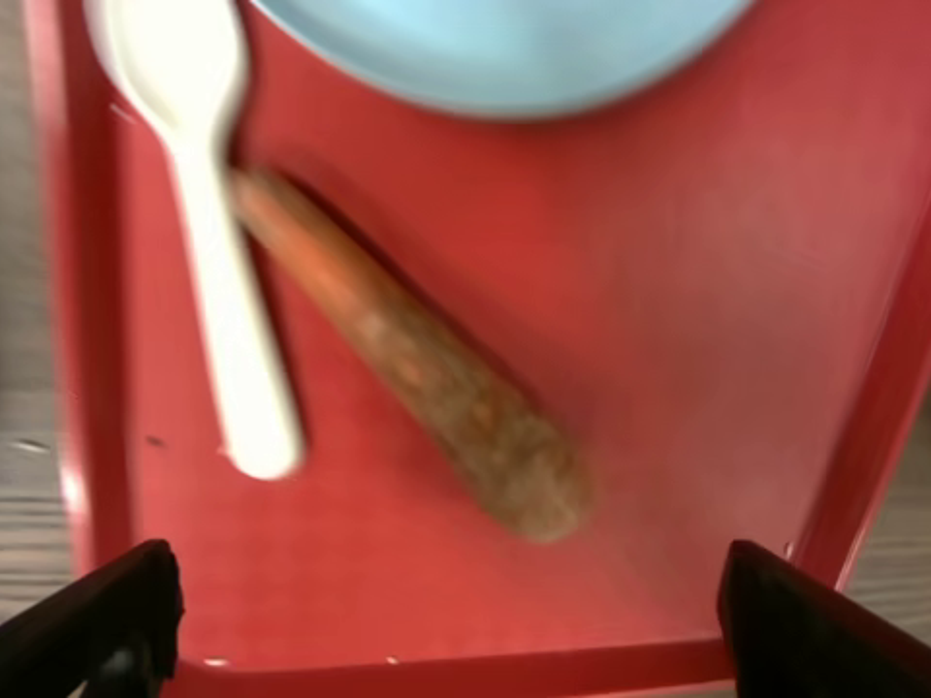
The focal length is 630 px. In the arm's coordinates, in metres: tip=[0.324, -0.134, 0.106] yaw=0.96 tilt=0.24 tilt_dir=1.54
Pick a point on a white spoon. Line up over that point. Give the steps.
White spoon: pixel (171, 45)
Going straight down, the gripper lands at: (385, 364)
Offset right in the image ≈ -0.051 m
Offset up in the image ≈ 0.084 m
Image right, in the arm's axes = (cos(yaw), sin(yaw)) = (cos(0.96), sin(0.96)) = (0.574, 0.819)
Image up, in the arm's axes = (-sin(yaw), cos(yaw)) = (-0.819, 0.574)
Move = offset right × image right + offset up × image up = -0.051 × (0.574, 0.819) + 0.084 × (-0.819, 0.574) = (-0.098, 0.006) m
Target = tip + move = (0.324, -0.134) + (-0.098, 0.006) = (0.226, -0.128) m
Length of the move = √((-0.098)² + 0.006²) = 0.098 m
Lined up before the move (within 0.02 m)? 0.098 ≥ 0.02, so no
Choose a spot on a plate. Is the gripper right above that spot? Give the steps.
Plate: pixel (499, 59)
Going straight down, the gripper lands at: (385, 364)
Offset right in the image ≈ 0.035 m
Offset up in the image ≈ 0.084 m
Image right, in the arm's axes = (cos(yaw), sin(yaw)) = (cos(0.96), sin(0.96)) = (0.574, 0.819)
Image up, in the arm's axes = (-sin(yaw), cos(yaw)) = (-0.819, 0.574)
Move = offset right × image right + offset up × image up = 0.035 × (0.574, 0.819) + 0.084 × (-0.819, 0.574) = (-0.049, 0.077) m
Target = tip + move = (0.324, -0.134) + (-0.049, 0.077) = (0.275, -0.057) m
Length of the move = √((-0.049)² + 0.077²) = 0.091 m
Lined up (within 0.02 m)? 0.091 ≥ 0.02, so no
